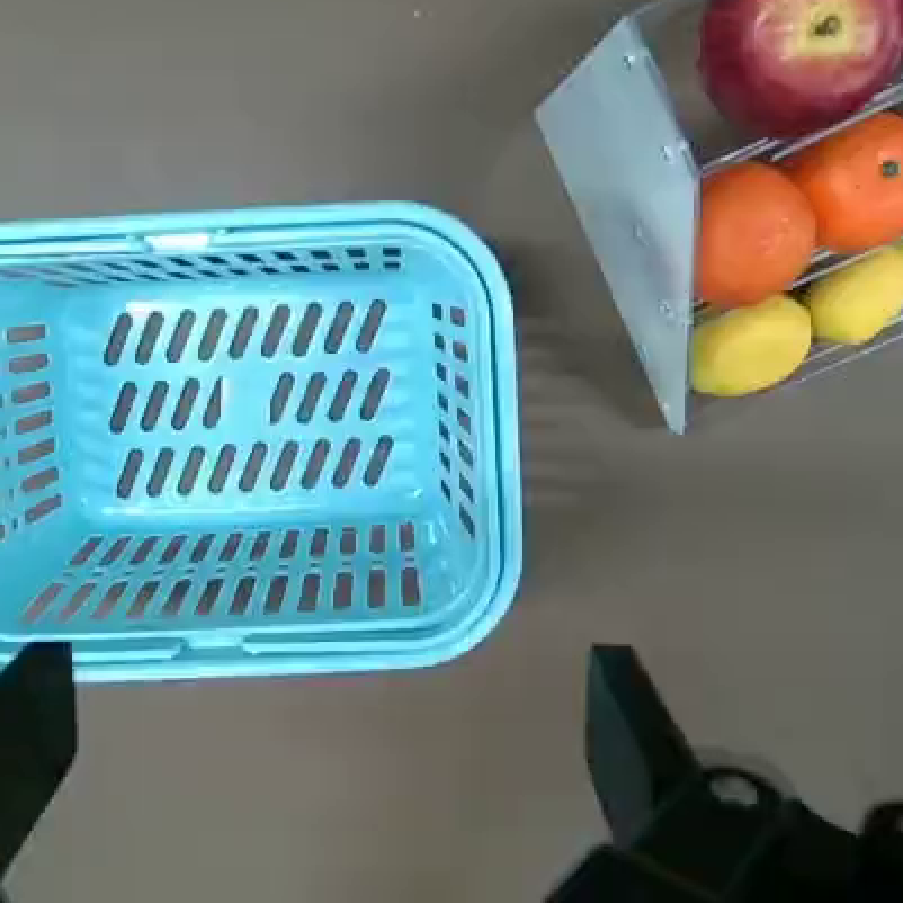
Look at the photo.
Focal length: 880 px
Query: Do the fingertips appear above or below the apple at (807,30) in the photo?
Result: Below.
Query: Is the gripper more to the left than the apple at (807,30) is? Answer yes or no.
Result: Yes.
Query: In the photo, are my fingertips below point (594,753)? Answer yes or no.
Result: No.
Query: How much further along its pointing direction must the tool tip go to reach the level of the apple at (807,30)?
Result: ~20.4 centimetres.
